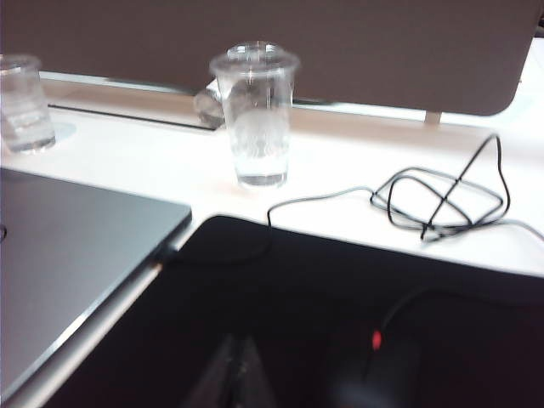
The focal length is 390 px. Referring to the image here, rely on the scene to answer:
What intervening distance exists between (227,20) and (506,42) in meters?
0.417

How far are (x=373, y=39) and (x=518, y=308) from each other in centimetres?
42.6

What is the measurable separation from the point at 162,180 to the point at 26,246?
174 millimetres

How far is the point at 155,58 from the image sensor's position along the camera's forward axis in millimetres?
741

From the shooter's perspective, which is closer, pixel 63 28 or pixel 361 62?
pixel 361 62

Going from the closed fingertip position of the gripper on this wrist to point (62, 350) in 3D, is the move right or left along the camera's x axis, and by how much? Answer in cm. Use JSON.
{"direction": "left", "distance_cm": 14.1}

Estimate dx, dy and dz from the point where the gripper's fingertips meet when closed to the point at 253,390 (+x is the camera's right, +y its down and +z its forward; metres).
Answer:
(0.004, 0.001, -0.017)

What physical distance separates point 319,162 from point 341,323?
10.69 inches

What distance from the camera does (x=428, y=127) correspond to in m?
0.605

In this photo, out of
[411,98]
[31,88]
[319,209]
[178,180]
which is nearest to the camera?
[319,209]

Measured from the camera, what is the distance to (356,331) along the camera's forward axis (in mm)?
276

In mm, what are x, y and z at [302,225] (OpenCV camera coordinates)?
(27, 24, 405)

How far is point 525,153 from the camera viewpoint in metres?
0.527

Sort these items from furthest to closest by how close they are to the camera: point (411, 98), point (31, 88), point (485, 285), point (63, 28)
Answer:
point (63, 28) > point (411, 98) > point (31, 88) > point (485, 285)

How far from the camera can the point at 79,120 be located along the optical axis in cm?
67.5

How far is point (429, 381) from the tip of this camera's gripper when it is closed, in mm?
205

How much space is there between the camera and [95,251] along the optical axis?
34.9cm

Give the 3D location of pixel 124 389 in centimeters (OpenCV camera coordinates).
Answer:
(-9.8, 12.0, 25.0)

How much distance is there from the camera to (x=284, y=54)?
0.418 m

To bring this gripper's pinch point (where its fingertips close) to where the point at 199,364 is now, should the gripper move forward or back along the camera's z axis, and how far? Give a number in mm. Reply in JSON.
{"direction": "forward", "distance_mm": 169}

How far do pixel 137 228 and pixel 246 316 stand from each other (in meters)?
0.150

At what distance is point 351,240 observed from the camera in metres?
0.383

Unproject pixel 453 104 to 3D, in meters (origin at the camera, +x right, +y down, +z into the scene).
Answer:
(0.267, -0.149, 0.587)

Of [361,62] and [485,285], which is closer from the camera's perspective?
[485,285]

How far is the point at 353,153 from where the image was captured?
1.780ft

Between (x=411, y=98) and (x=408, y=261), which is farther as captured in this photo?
(x=411, y=98)

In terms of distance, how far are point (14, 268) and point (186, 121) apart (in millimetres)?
386
